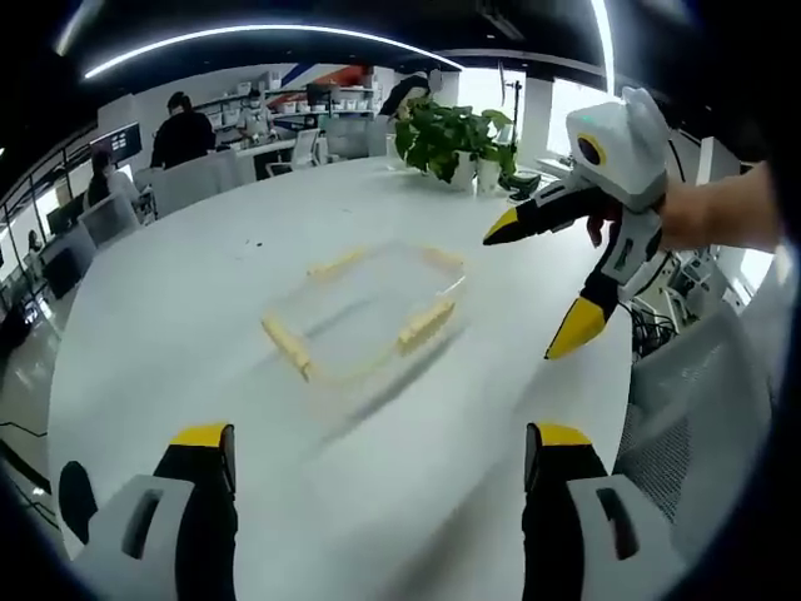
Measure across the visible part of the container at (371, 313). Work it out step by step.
Physical span ≈ 12.9 cm
Edge pixels: (339, 258), (409, 370)
Apparent span = √((409 − 339)² + (370 − 258)²) = 132 px
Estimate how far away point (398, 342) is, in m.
0.183
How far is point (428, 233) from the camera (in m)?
0.463
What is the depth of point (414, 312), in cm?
30.3
